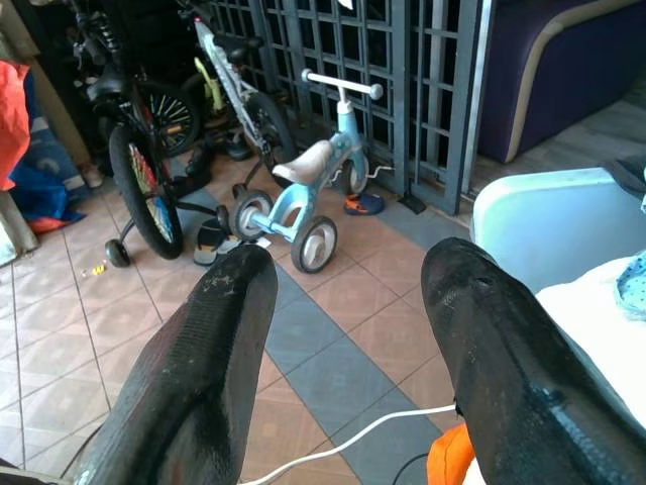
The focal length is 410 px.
Input: checking depth order, the surface at column 339, row 469 or the surface at column 383, row 265 nearer the camera?
Output: the surface at column 339, row 469
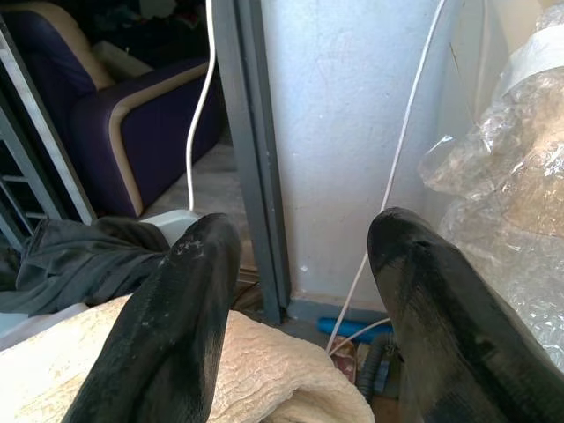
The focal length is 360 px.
Input: checking depth order, the surface at column 277, row 52 or the surface at column 293, row 190 nearer the camera?
Output: the surface at column 277, row 52
